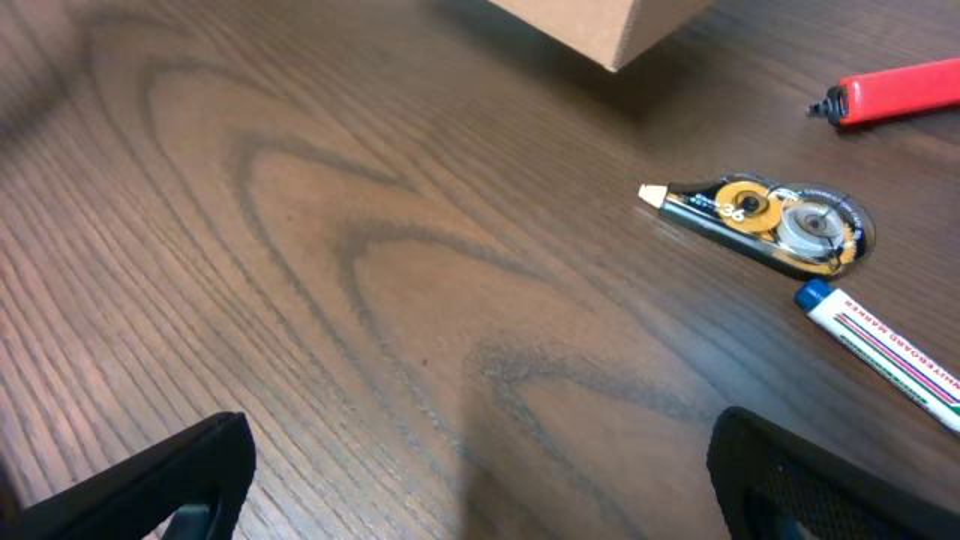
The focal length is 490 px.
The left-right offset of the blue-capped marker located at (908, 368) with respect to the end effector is 16.0 cm to the right.
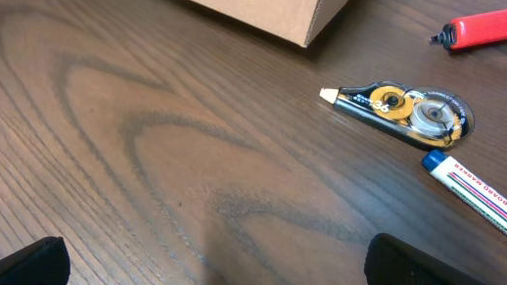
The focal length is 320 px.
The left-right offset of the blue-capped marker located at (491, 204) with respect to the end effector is 15.8 cm to the right.
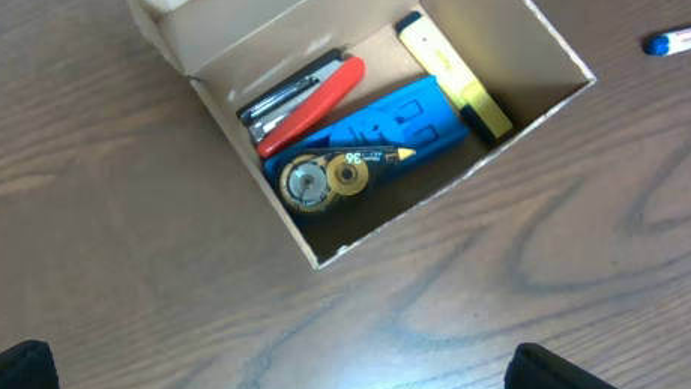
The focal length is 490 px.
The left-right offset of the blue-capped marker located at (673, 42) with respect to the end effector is 29.0 cm to the right.
